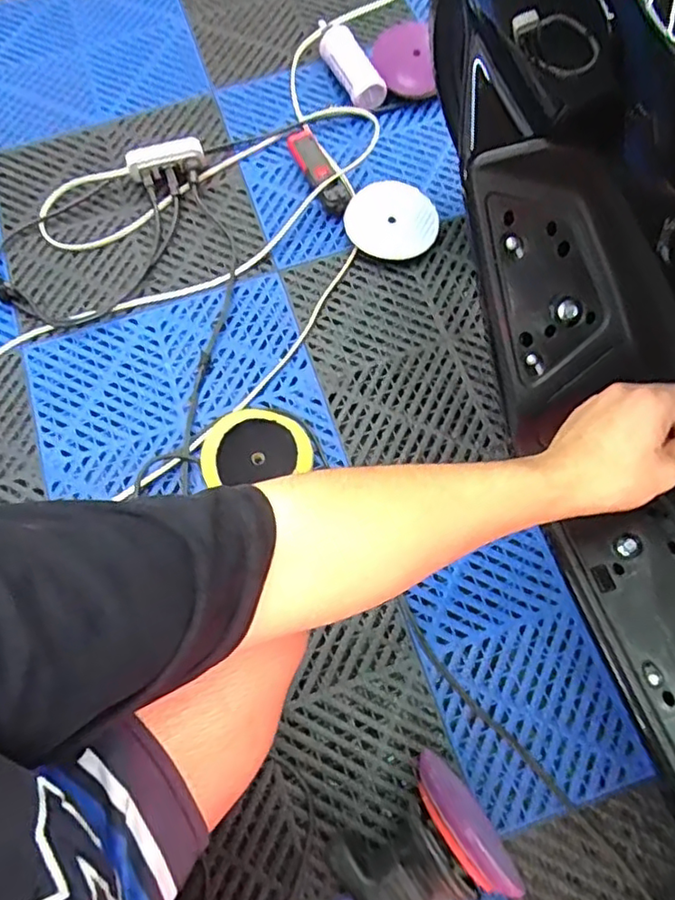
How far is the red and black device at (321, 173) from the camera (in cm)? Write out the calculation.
Edge pixels: (291, 133), (343, 214)
Physical size: about 15.4 cm
Size in the image = sqrt((343 - 291)^2 + (214 - 133)^2) = 96 px
Focal length: about 620 px
Depth = focal length * physical size / size in the image = 620 * 15.4 / 96 = 99.5 cm
